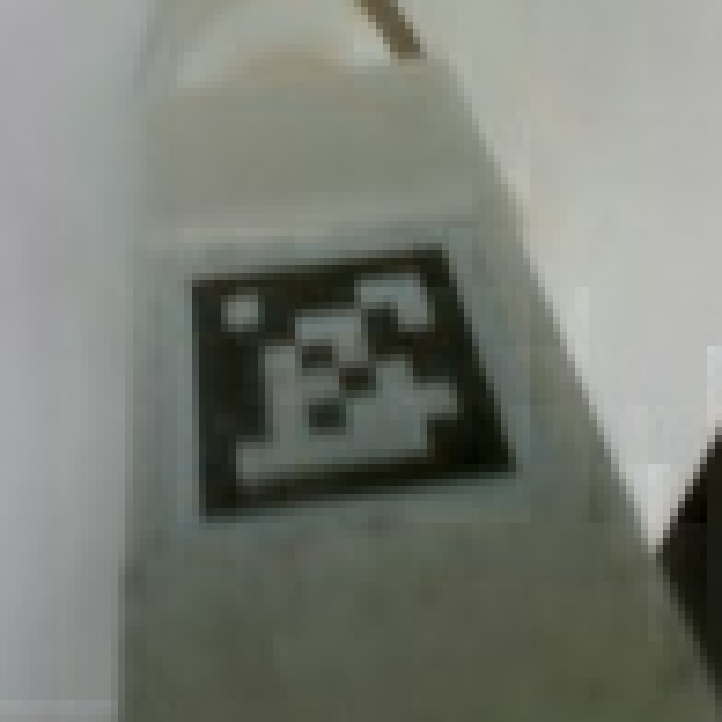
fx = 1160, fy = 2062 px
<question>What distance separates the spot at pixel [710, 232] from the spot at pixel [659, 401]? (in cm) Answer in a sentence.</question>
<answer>The distance from the spot at pixel [710, 232] to the spot at pixel [659, 401] is 1.2 centimetres.</answer>
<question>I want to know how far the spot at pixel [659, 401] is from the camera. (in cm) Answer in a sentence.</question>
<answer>From the viewpoint of this photo, the spot at pixel [659, 401] is 13.3 centimetres away.</answer>
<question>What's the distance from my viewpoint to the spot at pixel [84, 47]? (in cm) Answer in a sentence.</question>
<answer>The spot at pixel [84, 47] lies at roughly 13.9 centimetres from the camera.</answer>
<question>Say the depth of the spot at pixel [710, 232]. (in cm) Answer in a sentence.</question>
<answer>The spot at pixel [710, 232] sits 13.0 centimetres from the camera.</answer>
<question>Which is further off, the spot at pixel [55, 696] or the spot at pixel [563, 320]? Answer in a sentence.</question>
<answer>Of the two, the spot at pixel [55, 696] and the spot at pixel [563, 320], the farther is the spot at pixel [55, 696].</answer>
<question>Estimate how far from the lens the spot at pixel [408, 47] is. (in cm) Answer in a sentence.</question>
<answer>The z-distance from the camera to the spot at pixel [408, 47] is 12.6 centimetres.</answer>
